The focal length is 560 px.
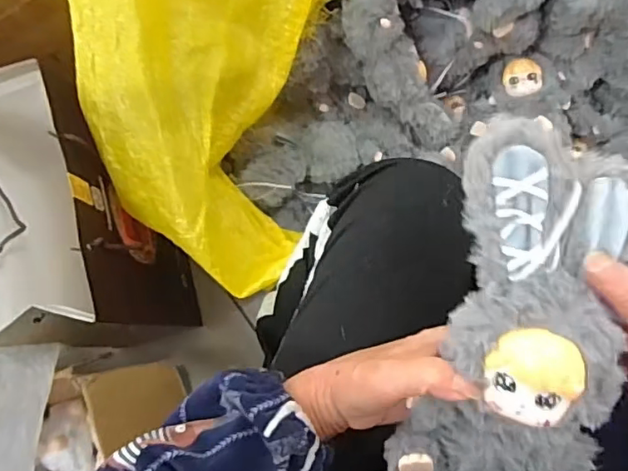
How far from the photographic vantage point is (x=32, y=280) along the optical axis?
2.219 ft

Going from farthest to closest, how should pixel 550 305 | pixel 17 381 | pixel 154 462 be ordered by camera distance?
pixel 17 381
pixel 154 462
pixel 550 305

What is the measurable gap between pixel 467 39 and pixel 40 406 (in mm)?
611

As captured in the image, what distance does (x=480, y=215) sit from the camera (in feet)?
0.986

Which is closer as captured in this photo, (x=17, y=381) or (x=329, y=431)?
(x=329, y=431)

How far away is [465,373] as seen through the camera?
290mm

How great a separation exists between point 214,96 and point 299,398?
38.1 cm

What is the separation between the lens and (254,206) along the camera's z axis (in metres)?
0.703

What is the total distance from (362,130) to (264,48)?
0.162 metres

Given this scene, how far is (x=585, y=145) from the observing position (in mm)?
723

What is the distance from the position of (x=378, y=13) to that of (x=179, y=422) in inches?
19.98

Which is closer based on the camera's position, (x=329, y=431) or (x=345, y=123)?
(x=329, y=431)

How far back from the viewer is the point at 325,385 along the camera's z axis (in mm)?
341

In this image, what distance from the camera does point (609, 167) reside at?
308mm

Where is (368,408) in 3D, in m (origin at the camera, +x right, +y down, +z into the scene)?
(0.033, 0.102, 0.325)

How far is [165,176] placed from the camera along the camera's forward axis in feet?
1.962

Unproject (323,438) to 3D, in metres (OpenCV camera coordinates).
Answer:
(0.007, 0.128, 0.348)

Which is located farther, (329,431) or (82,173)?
(82,173)

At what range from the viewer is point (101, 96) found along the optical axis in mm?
606

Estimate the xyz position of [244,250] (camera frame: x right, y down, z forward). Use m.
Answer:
(-0.076, 0.018, 0.656)

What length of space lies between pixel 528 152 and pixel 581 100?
0.497 metres

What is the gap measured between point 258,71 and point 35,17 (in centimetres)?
24.1

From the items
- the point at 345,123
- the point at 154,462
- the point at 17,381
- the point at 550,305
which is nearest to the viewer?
the point at 550,305
